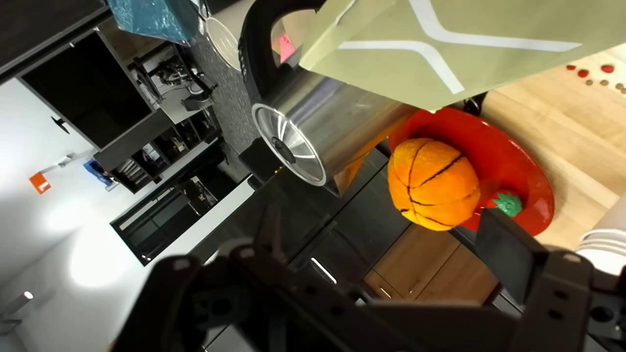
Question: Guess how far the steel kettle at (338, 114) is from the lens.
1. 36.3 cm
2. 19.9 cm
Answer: 1

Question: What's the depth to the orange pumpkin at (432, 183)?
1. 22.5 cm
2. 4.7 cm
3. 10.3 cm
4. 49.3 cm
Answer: 4

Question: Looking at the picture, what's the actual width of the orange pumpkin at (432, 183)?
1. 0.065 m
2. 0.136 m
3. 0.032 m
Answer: 2

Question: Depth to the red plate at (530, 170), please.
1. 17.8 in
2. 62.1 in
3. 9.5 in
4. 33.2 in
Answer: 1

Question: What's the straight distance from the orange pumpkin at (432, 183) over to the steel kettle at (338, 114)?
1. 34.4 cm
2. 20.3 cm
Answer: 2

